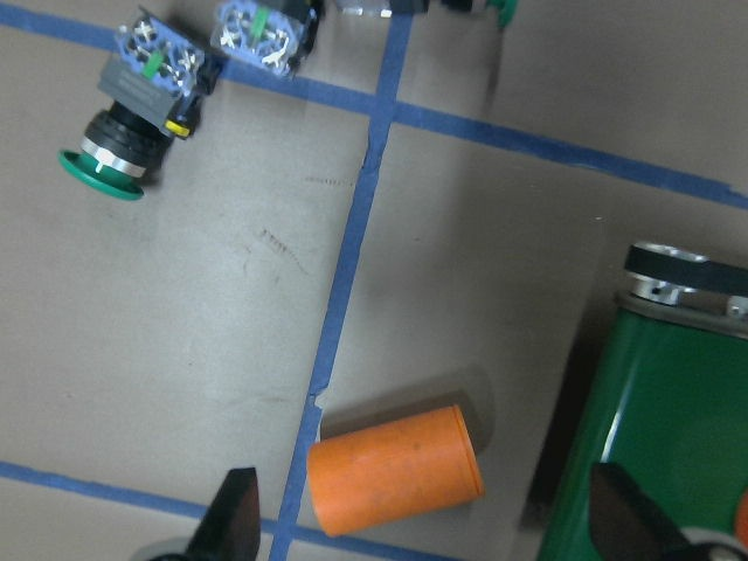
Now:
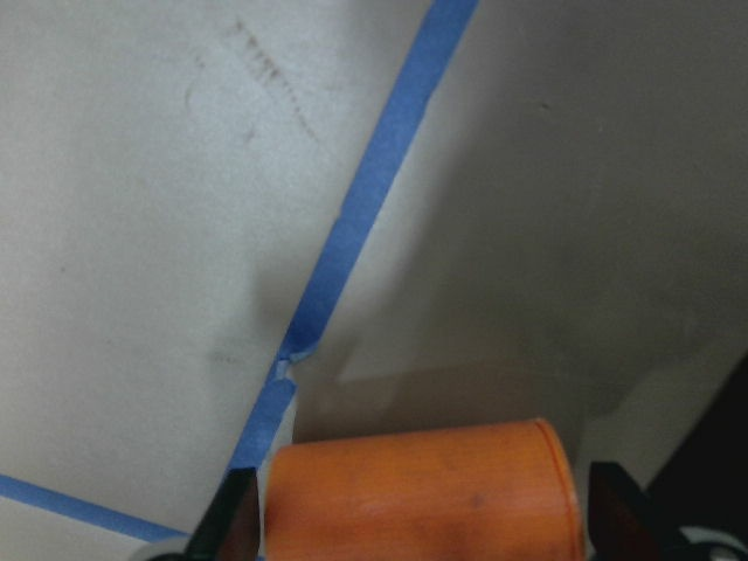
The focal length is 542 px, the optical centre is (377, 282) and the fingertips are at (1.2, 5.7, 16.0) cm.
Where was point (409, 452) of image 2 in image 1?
[381, 429]
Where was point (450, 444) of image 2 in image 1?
[403, 421]
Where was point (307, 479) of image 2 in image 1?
[327, 454]
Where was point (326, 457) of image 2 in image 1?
[337, 442]
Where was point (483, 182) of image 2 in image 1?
[396, 280]
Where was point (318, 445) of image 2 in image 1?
[335, 436]
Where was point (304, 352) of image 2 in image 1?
[322, 388]
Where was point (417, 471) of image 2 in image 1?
[385, 437]
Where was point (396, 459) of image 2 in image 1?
[374, 434]
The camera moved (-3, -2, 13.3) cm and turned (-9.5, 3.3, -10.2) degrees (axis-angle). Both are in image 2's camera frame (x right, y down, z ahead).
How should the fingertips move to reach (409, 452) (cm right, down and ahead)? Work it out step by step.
Same point in image 1: (381, 429)
Lens distortion: small
Corrected for the turn = (381, 429) rotated by (9.5, -3.3, 10.2) degrees = (333, 332)
Disparity in y = 332 − 452 = -120 px
Pixels from centre = 332 − 282 = 50 px
Depth = (focal length × move down − pixels from centre × move ahead) / disparity = (542 × (-2) − 50 × 13.3) / (-120) = (-1084 − 665) / (-120) = -1749 / (-120) = 14.6 cm
Right of the camera = (x − centre x) × depth / focal length = (409 − 377) × 14.6 / 542 = 0.9 cm
Down from the camera = (y − centre y) × depth / focal length = (452 − 282) × 14.6 / 542 = 4.6 cm
From the fingertips = (right, down, depth) − fingertips = (0.9, 4.6, 14.6) − (1.2, 5.7, 16.0) = (-0.3, -1.1, -1.4) cm
If I closed now, would that point be between the fingertips? maybe
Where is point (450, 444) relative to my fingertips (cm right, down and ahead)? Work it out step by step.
Same point in image 1: (403, 421)
Lens distortion: small
Corrected for the turn = (403, 421) rotated by (9.5, -3.3, 10.2) degrees = (355, 328)
Disparity in y = 328 − 444 = -116 px
Pixels from centre = 328 − 282 = 46 px
Depth = (focal length × move down − pixels from centre × move ahead) / disparity = (542 × (-2) − 46 × 13.3) / (-116) = (-1084 − 611.8) / (-116) = -1695.8 / (-116) = 14.6 cm
Right of the camera = (x − centre x) × depth / focal length = (450 − 377) × 14.6 / 542 = 2.0 cm
Down from the camera = (y − centre y) × depth / focal length = (444 − 282) × 14.6 / 542 = 4.4 cm
From the fingertips = (right, down, depth) − fingertips = (2.0, 4.4, 14.6) − (1.2, 5.7, 16.0) = (0.8, -1.3, -1.4) cm
If I closed now, would that point be between the fingertips? maybe
